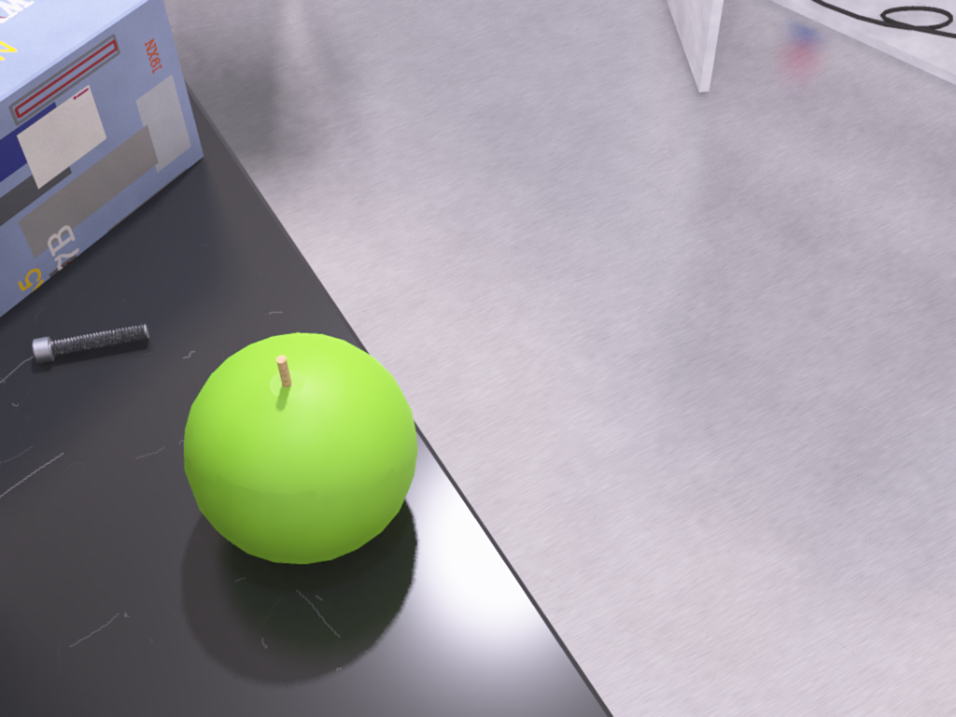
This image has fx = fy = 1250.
What's the distance from my viewpoint to the bolt near 87,342 (millimeters)?
=> 396
What's the distance from my viewpoint to the spot at 693,7 (millimeters)?
=> 1730
What's the distance from my viewpoint to the spot at 180,428 (millimeters)?
=> 381
What's the distance from my viewpoint to the spot at 47,129 (millimeters)?
=> 387
